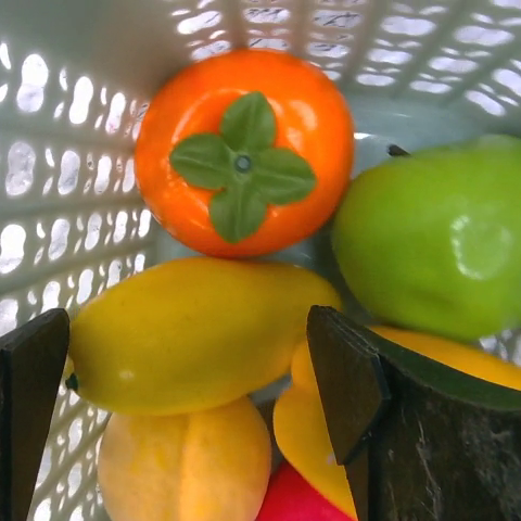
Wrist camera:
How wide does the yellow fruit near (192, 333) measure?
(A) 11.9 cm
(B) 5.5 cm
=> (B)
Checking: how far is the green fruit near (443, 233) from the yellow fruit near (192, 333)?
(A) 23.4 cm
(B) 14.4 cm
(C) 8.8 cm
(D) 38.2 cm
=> (C)
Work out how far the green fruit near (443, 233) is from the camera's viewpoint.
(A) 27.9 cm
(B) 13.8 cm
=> (B)
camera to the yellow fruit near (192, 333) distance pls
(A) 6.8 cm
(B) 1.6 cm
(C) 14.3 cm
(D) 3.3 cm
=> (C)
